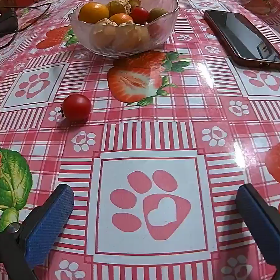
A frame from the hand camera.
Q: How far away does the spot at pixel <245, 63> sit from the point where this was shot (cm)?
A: The spot at pixel <245, 63> sits about 17.2cm away.
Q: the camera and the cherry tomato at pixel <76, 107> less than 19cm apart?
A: Yes
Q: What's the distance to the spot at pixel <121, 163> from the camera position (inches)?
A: Depth: 4.9in.
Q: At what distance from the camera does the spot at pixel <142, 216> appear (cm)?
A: Looks like 10.5cm.
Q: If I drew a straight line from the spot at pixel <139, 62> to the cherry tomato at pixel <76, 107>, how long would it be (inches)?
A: About 3.4in.
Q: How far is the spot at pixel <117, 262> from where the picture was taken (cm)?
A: Maybe 9.1cm.
